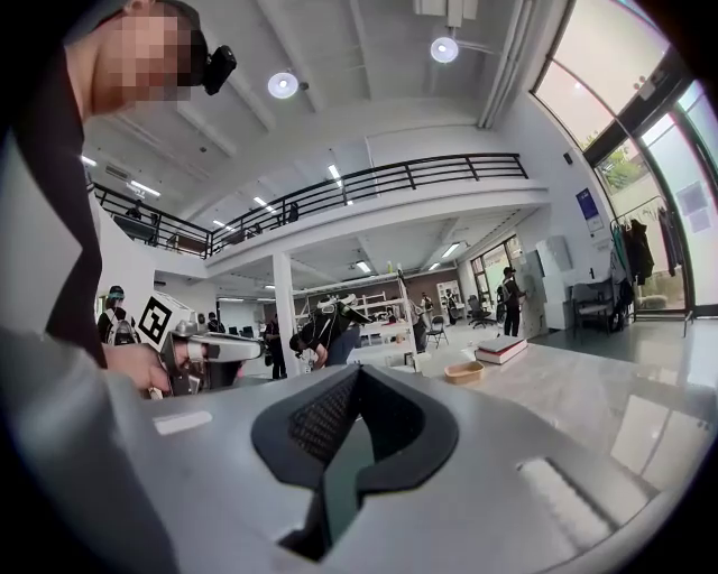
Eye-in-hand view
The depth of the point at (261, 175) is 11.8 ft.
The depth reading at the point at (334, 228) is 8.8 ft.
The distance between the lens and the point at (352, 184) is 9.6 ft.
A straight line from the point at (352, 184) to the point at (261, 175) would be 8.9 ft long.
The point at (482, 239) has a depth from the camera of 15.4 ft.
